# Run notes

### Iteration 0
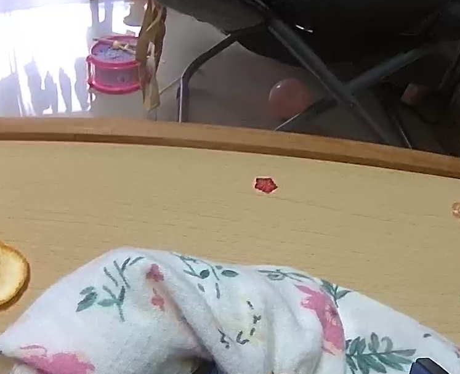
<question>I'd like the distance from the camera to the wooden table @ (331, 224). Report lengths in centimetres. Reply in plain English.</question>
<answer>About 26.3 cm.</answer>
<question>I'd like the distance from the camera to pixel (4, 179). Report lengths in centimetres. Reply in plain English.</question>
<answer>26.4 cm or so.</answer>
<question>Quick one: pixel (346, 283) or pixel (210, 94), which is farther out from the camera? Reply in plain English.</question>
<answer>Pixel (210, 94) is the farther one.</answer>

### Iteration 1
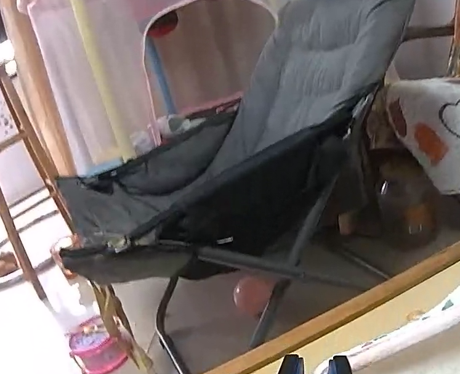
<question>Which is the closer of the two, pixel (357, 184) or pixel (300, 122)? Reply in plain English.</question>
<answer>That would be pixel (300, 122).</answer>

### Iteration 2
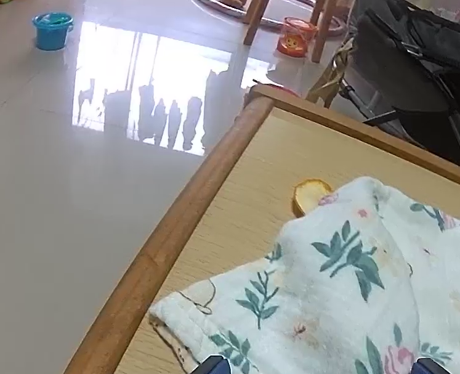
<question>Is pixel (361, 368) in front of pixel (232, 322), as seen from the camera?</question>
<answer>Yes</answer>
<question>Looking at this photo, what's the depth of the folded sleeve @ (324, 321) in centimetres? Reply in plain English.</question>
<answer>The depth is 17.0 cm.</answer>
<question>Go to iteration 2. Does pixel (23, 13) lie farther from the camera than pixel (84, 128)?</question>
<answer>Yes</answer>
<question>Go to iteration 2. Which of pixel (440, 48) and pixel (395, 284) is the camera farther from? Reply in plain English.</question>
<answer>Pixel (440, 48) lies farther out.</answer>
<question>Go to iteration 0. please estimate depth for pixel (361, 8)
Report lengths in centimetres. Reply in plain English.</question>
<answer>I'd estimate 61.8 cm.</answer>
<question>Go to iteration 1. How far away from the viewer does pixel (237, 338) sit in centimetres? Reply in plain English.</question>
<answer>It's roughly 110.6 cm from the lens.</answer>
